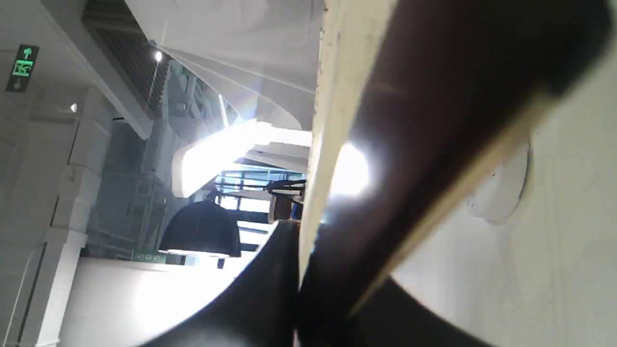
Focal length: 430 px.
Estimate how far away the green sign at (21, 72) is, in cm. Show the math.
True size ≈ 39.3 cm
Edge pixels: (15, 92), (30, 45)
Apparent size = √((30 - 15)² + (92 - 45)²) = 49 px
Distance from the camera = focal length × true size / apparent size = 430 × 39.3 / 49 = 344.9 cm
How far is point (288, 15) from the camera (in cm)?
164.9
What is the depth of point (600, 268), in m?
0.381
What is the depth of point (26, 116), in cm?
456.5
